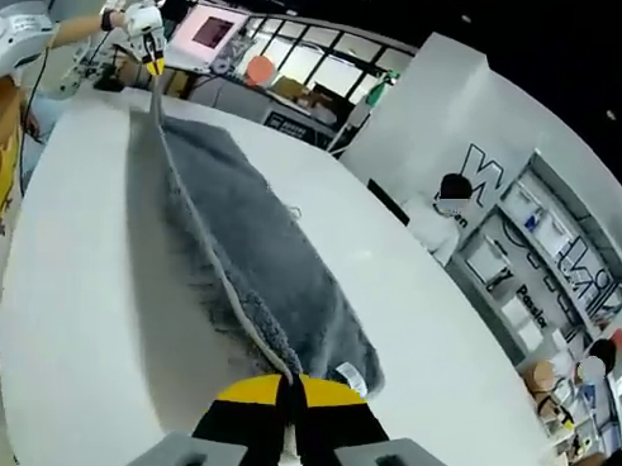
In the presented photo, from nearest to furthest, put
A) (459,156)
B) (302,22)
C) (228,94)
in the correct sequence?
(228,94) → (459,156) → (302,22)

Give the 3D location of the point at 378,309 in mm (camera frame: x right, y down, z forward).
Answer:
(121, 135, 450)

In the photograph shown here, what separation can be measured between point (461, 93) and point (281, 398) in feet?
9.98

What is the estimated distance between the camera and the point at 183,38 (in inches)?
28.69

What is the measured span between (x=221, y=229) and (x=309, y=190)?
1.347 ft

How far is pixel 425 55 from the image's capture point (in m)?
2.34

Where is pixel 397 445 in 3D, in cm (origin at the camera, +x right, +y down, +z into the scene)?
(2.4, 5.5, 5.1)

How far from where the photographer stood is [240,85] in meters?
1.95

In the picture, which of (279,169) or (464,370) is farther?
(279,169)

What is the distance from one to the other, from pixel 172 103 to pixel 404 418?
0.98 meters

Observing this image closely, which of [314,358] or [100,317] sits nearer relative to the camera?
[100,317]

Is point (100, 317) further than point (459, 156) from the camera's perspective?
No

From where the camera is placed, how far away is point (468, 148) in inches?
87.20

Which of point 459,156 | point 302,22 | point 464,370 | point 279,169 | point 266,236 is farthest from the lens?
point 302,22

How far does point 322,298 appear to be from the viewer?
0.35 metres

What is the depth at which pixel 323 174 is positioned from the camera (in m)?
0.95

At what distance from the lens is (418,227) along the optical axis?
1.59 meters

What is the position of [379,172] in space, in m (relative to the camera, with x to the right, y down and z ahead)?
(0.729, -0.640, 2.724)

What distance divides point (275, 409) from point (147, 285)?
21.8 centimetres

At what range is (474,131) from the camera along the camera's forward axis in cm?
216.1

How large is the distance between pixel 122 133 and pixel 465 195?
1.72 metres

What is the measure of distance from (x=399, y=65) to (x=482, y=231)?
8.890 ft

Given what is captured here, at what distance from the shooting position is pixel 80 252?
0.651 feet
